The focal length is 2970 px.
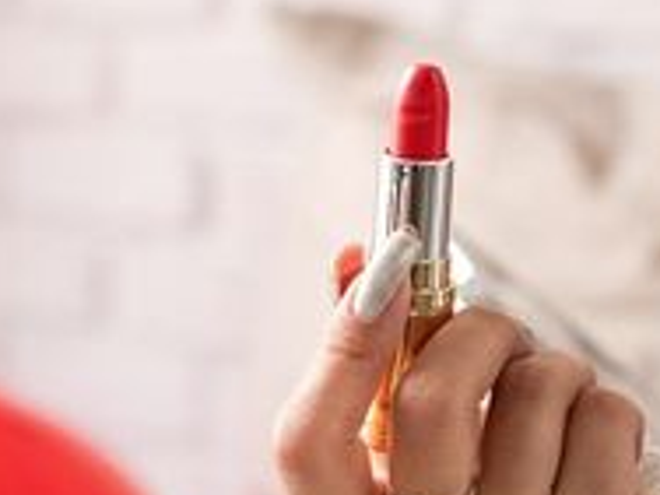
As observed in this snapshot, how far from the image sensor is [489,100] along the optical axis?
1.60 metres

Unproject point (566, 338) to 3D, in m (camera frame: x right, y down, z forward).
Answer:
(0.08, 0.03, 1.00)

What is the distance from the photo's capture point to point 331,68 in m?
1.73

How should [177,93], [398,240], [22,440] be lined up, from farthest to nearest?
[177,93]
[22,440]
[398,240]

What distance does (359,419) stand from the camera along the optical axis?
68 cm

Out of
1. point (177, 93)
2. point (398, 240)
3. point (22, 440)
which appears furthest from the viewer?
point (177, 93)

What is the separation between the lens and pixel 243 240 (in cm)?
218

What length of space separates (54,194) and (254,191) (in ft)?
0.65

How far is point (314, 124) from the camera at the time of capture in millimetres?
1735

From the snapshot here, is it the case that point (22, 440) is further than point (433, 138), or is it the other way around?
point (22, 440)

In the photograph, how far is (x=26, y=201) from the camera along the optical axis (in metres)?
2.31

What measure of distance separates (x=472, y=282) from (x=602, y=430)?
48 millimetres

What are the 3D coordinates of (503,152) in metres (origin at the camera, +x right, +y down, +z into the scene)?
(0.09, -0.05, 1.57)

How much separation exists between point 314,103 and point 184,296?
50 cm

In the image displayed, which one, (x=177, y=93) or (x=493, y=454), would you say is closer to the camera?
(x=493, y=454)

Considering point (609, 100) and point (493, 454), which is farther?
point (609, 100)

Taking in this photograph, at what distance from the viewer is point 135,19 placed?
2.21 metres

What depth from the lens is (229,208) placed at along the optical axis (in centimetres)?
219

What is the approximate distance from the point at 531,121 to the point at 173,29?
659mm

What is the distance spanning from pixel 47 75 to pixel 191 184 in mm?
158

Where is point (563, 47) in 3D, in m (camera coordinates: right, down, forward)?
(0.15, -0.13, 1.97)

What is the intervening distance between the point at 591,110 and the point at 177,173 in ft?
2.14

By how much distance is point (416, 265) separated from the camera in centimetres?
68
